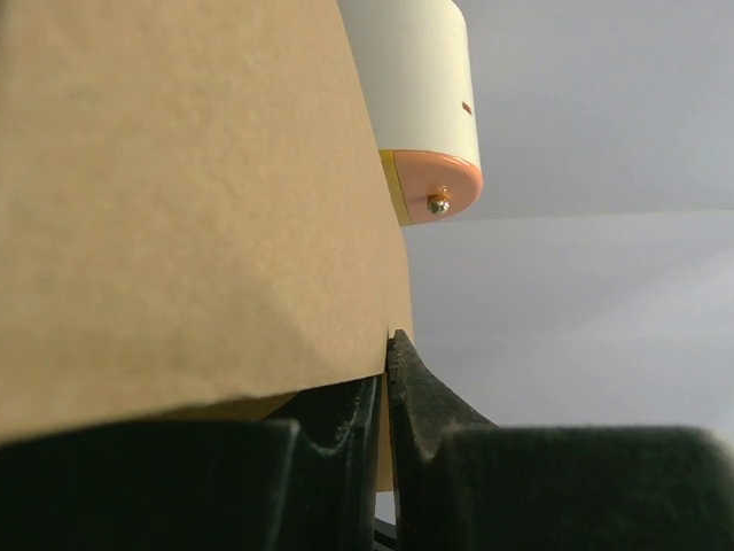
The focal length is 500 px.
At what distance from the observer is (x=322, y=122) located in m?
0.101

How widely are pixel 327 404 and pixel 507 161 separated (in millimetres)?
751

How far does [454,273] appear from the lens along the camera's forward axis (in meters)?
0.908

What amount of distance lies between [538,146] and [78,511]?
0.790 meters

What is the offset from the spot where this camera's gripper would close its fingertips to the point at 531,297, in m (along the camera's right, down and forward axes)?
(0.288, 0.021, 0.716)

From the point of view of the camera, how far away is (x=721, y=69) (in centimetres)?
58.3

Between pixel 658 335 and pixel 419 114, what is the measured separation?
63.2 cm

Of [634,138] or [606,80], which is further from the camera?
[634,138]

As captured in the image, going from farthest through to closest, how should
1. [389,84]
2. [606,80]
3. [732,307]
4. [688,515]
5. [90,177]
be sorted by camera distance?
[732,307] > [606,80] > [389,84] > [90,177] > [688,515]

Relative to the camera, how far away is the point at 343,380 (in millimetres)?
102

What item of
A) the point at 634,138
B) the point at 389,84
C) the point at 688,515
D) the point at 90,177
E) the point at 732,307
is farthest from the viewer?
the point at 732,307

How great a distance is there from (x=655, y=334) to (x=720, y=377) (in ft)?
0.371

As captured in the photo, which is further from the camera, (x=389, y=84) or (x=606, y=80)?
(x=606, y=80)

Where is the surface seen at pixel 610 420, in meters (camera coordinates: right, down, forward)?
(0.387, 0.230, 0.763)

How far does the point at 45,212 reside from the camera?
48 mm

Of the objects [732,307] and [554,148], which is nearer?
[554,148]

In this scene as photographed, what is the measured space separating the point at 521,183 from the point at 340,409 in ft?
2.638

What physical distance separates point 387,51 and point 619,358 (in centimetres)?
64.0

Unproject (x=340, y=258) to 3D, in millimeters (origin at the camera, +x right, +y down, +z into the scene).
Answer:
(-6, -4, 106)

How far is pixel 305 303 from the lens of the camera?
9.1cm

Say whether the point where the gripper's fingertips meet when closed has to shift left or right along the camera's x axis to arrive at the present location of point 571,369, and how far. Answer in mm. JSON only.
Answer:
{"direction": "right", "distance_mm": 336}

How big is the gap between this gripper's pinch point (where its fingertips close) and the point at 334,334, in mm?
49

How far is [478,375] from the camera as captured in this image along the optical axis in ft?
2.708

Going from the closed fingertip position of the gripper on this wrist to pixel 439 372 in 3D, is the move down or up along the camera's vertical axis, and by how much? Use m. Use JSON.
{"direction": "down", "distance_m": 0.146}

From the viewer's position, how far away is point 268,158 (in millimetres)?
81

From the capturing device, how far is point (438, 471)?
0.041 m

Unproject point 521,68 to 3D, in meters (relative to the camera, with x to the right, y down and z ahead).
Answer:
(0.193, -0.258, 0.609)
